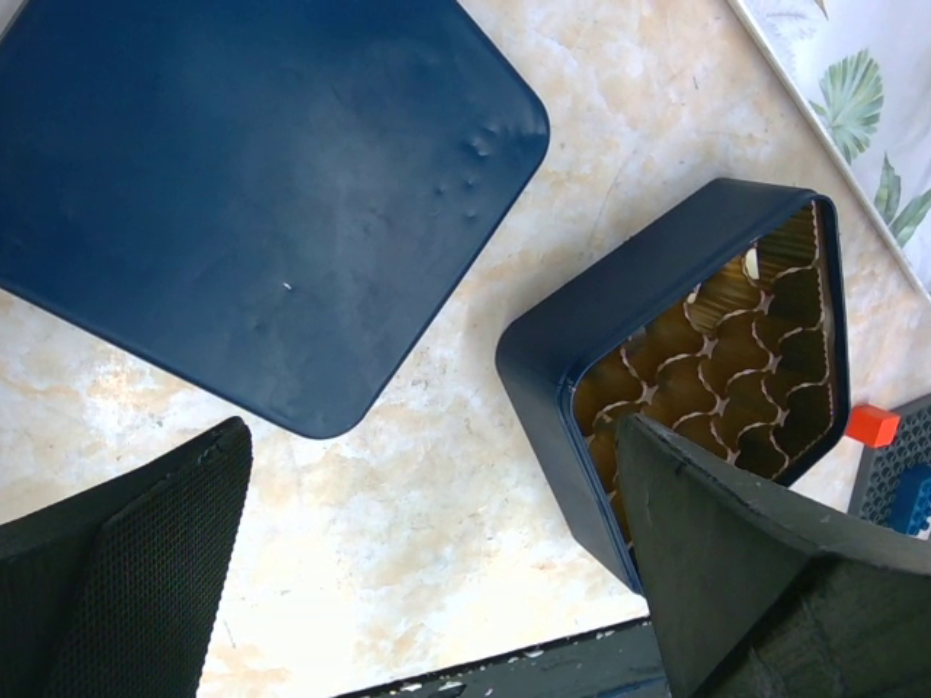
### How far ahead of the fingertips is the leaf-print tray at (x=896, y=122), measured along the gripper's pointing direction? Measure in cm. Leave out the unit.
29.1

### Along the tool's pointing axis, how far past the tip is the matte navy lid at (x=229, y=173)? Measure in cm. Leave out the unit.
11.9

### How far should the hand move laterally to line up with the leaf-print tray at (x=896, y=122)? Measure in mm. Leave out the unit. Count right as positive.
300

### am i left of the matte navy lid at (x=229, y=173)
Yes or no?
No

